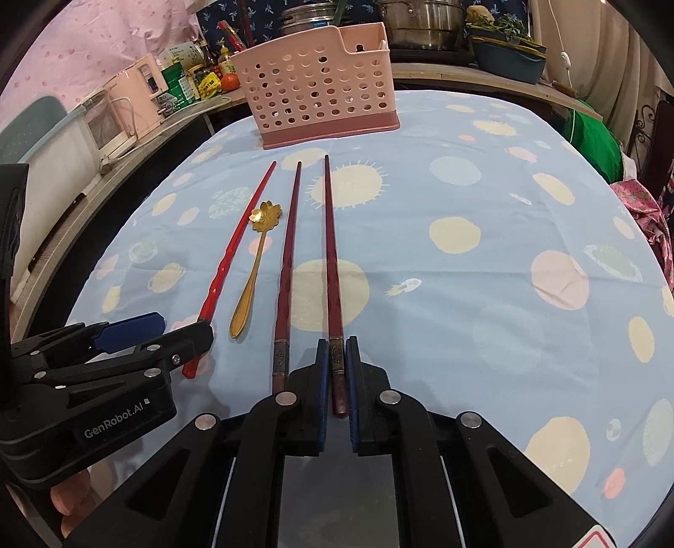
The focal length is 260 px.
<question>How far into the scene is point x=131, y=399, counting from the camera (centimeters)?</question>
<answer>The depth is 6.0 centimeters.</answer>
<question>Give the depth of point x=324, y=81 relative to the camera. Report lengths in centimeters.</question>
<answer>I'd say 23.0 centimeters.</answer>
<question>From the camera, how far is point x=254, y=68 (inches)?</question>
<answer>Roughly 8.5 inches.</answer>
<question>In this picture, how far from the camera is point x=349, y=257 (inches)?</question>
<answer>It's 6.4 inches away.</answer>
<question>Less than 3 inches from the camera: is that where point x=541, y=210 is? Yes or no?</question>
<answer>no</answer>
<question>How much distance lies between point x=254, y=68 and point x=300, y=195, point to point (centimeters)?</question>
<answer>That's roughly 18.7 centimeters.</answer>
